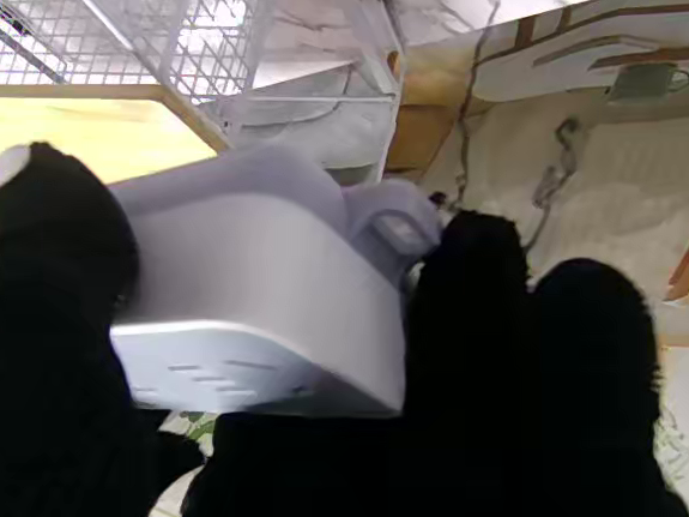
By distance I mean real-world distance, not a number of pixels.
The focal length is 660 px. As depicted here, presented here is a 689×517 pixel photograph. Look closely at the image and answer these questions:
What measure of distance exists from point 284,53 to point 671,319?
383 mm

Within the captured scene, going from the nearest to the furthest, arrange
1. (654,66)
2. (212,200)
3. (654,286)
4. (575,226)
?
(212,200) → (654,286) → (575,226) → (654,66)

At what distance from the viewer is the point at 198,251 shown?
0.090 metres

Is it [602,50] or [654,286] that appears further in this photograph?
[602,50]

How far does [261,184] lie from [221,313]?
0.063 ft

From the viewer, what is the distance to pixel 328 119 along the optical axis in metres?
0.961

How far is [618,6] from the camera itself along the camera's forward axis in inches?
32.00

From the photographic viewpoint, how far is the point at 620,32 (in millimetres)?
783

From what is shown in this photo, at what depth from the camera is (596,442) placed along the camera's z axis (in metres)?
0.093

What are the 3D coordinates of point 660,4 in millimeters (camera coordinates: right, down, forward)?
(346, -276, 782)

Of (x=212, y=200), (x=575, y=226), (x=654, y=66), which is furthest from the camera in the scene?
(x=654, y=66)

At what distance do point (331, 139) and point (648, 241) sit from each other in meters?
0.477

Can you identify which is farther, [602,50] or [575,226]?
[602,50]

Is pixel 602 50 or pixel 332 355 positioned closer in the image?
pixel 332 355

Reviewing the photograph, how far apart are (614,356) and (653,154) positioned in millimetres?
621

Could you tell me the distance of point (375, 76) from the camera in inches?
20.37

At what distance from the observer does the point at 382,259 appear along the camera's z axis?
0.106 metres

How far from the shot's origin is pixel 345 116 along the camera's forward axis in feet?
3.095

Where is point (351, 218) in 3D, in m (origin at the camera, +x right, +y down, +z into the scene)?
(0.001, -0.006, 0.101)

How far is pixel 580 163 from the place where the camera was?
696mm

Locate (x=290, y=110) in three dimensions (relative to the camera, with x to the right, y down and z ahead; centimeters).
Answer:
(-8.3, -21.6, 100.3)

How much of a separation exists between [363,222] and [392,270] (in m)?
0.011

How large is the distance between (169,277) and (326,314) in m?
0.023
